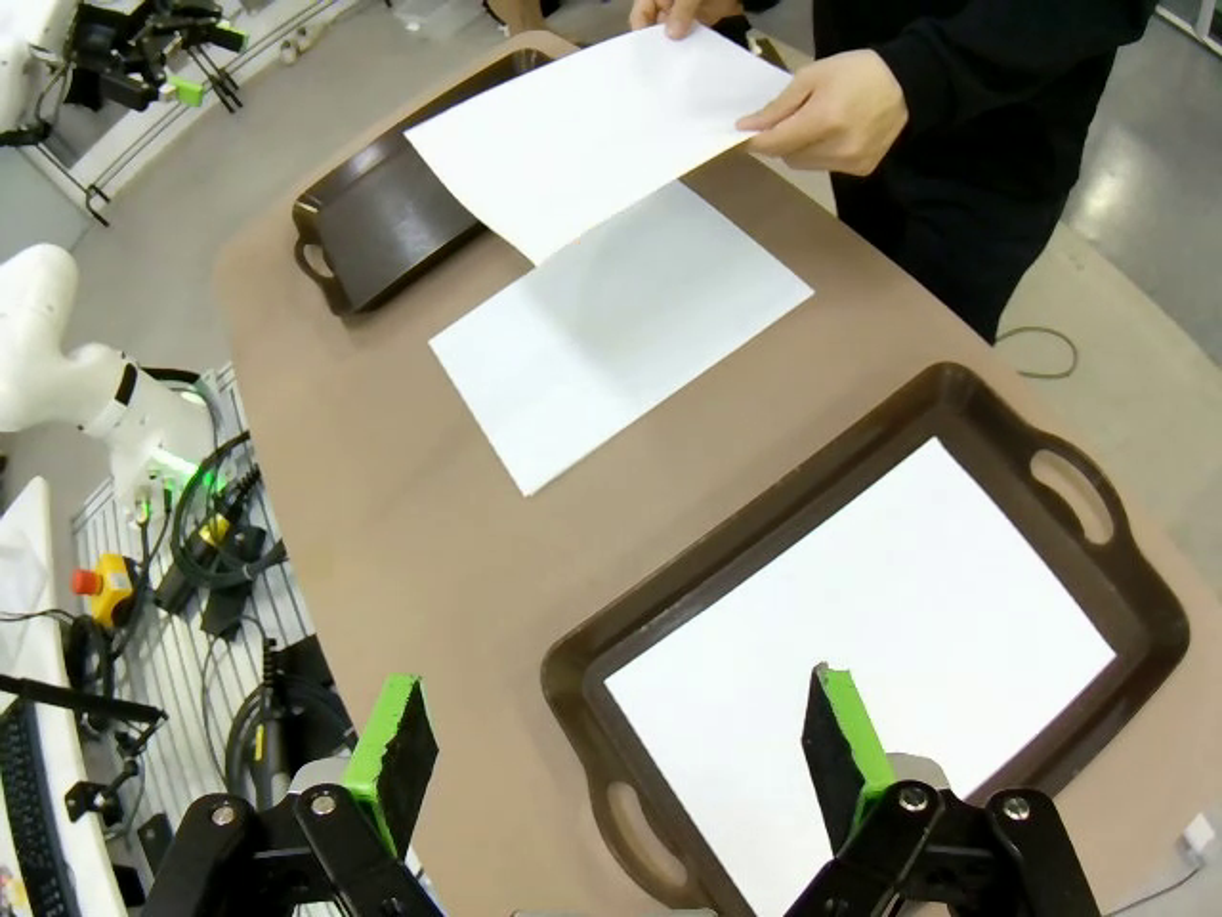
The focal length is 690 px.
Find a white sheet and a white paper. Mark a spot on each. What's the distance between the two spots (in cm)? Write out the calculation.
White sheet: at (583, 344), depth ≈ 60.0 cm
White paper: at (919, 591), depth ≈ 43.5 cm
Difference across the image ≈ 30.4 cm
Depth difference = 60.0 - 43.5 = 16.5 cm
Distance = sqrt(difference across the image^2 + depth difference^2) = sqrt(30.4^2 + 16.5^2) = 34.6 cm
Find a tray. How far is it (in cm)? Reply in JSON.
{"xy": [1089, 545], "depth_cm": 40.6}
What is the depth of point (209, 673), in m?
0.746
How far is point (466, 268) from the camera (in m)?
0.682
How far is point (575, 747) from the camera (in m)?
0.439
